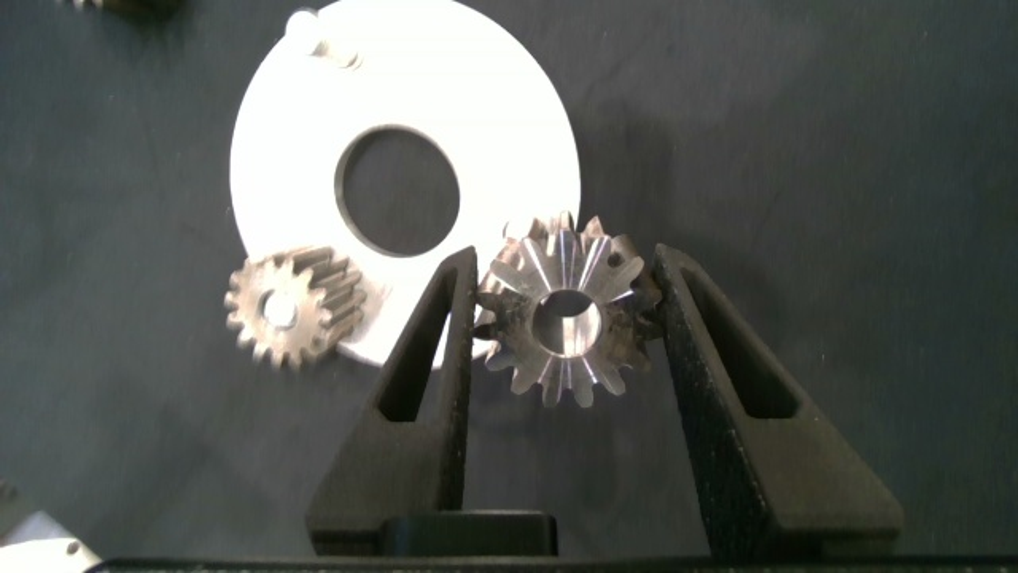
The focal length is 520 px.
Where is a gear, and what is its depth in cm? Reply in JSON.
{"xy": [295, 301], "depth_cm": 17.9}
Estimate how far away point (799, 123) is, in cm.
17.3
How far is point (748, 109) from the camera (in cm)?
17.5
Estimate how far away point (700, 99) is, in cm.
17.6
